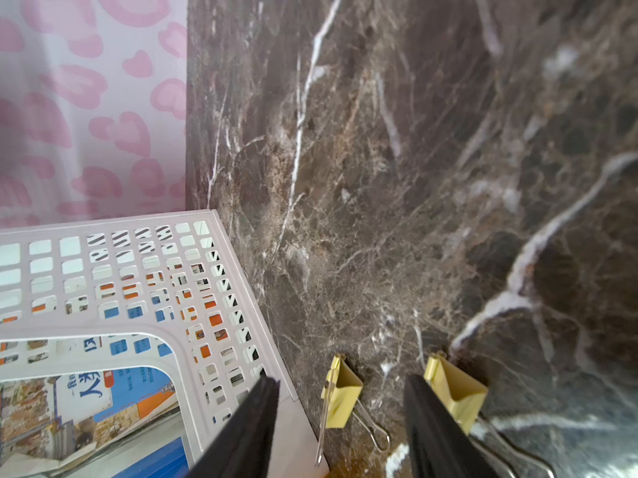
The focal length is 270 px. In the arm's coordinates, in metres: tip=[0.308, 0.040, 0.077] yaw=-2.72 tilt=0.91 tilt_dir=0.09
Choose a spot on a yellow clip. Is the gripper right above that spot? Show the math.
Yellow clip: at (457, 389)
Going straight down, the gripper lands at: (440, 329)
Gap right in the picture ≈ 0.017 m
Gap up in the picture ≈ -0.016 m
Picture right, in the arm's axes = (cos(yaw), sin(yaw)) = (cos(-2.72), sin(-2.72)) = (-0.912, -0.409)
Picture up, in the arm's axes = (-sin(yaw), cos(yaw)) = (0.409, -0.912)
Move = gap right · picture right + gap up · picture up = 0.017 · (-0.912, -0.409) + (-0.016) · (0.409, -0.912) = (-0.022, 0.008) m
New position = tip + move = (0.308, 0.040) + (-0.022, 0.008) = (0.286, 0.048) m
Distance to move = √((-0.022)² + 0.008²) = 0.023 m
Lined up (within 0.02 m)? 0.023 ≥ 0.02, so no
